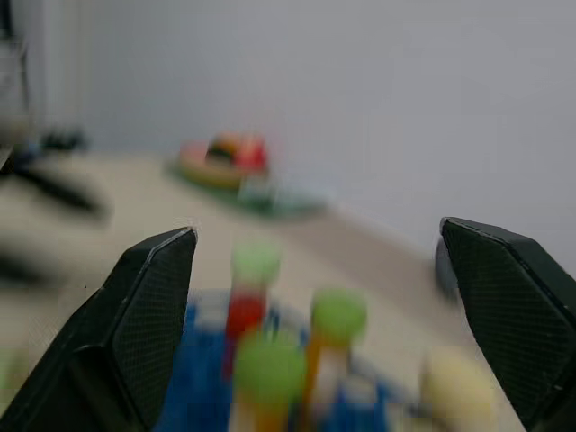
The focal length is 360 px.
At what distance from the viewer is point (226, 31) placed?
856 mm

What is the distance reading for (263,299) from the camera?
0.251 meters

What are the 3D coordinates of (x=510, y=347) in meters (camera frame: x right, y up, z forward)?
(0.046, -0.027, 0.072)

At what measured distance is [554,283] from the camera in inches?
2.47

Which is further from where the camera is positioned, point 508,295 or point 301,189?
point 301,189

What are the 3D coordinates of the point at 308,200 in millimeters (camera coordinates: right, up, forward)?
(53, 29, 737)

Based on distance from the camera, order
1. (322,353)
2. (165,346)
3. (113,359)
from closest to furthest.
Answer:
(113,359), (165,346), (322,353)

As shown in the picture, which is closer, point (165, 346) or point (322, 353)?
point (165, 346)

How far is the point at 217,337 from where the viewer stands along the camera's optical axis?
0.266 meters

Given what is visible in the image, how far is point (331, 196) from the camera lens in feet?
2.429

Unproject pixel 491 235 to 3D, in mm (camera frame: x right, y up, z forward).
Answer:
(46, -5, 78)

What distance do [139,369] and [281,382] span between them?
0.101m

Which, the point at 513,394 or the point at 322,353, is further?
the point at 322,353

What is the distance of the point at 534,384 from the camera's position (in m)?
0.065

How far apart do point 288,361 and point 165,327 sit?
0.097m

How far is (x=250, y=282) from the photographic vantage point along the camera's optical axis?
243 mm

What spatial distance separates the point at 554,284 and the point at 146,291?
2.93 inches

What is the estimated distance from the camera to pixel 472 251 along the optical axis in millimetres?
85

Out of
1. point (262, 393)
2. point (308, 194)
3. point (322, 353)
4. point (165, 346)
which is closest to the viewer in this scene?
point (165, 346)

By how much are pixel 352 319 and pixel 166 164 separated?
725 mm

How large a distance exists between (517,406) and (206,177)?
0.725 metres

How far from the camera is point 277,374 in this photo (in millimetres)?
156

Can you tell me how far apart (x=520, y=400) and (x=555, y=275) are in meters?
0.026
